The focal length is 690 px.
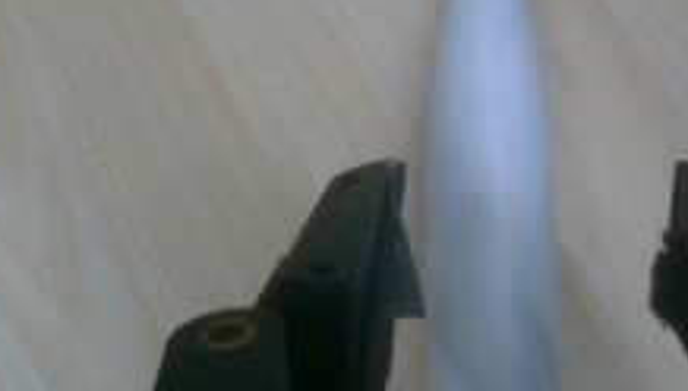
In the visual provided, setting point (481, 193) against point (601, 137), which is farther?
point (601, 137)

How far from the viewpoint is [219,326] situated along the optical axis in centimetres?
7.2

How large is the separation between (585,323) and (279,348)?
0.089 metres

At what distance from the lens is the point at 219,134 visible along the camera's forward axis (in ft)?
0.504

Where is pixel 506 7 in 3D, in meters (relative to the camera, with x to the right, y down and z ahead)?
(0.033, -0.038, 0.135)

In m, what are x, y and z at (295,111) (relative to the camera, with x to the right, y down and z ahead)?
(-0.010, -0.018, 0.152)

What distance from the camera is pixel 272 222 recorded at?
0.149m

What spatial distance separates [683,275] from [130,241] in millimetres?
110

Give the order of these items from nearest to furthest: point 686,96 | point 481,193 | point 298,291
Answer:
point 298,291 < point 481,193 < point 686,96

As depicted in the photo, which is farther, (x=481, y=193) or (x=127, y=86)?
(x=127, y=86)

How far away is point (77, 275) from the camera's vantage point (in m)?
0.153

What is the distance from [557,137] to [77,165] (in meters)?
0.102

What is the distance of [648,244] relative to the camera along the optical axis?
0.137 metres

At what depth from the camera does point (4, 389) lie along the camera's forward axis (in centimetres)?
15.1

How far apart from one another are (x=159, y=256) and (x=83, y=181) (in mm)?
23

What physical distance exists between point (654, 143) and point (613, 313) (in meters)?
0.038

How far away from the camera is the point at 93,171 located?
156 millimetres

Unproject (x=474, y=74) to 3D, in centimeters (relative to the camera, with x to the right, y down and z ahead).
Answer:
(2.5, -2.4, 13.0)

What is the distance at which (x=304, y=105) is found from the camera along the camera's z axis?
152 mm

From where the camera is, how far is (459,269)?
0.107 meters

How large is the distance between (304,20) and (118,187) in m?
0.053

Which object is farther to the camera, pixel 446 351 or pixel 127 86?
pixel 127 86

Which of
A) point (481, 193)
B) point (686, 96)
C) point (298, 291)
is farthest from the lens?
point (686, 96)
